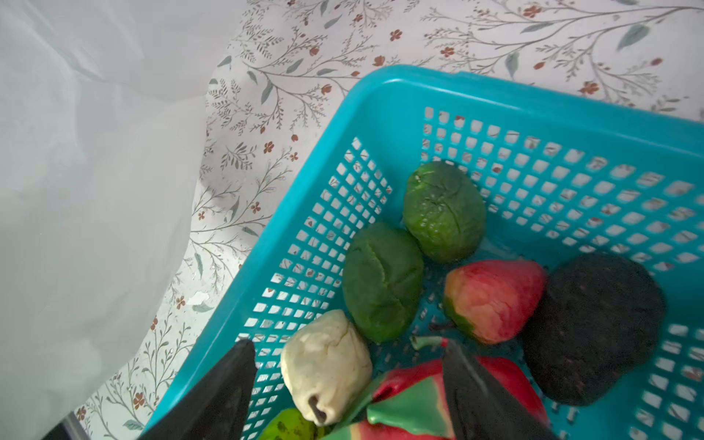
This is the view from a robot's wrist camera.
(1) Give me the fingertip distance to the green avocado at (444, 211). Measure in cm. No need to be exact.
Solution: Estimated at 11 cm.
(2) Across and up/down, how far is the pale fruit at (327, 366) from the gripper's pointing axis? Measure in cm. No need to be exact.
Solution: The sideways and vertical offset from the gripper's axis to the pale fruit at (327, 366) is 1 cm left and 6 cm down.
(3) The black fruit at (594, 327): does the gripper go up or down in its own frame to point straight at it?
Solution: To aim directly at the black fruit at (594, 327), the end effector must shift, in its own frame, down.
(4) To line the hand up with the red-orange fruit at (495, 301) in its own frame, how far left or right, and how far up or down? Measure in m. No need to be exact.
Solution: The gripper should go 0.09 m right and 0.02 m down.
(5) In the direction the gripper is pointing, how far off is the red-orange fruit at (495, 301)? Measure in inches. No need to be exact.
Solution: Still 2 in.
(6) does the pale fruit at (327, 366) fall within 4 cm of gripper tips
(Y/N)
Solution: N
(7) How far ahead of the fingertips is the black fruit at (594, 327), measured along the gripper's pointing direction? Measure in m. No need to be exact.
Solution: Close to 0.03 m.
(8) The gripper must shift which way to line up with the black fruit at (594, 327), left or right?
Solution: From what I can see, right.
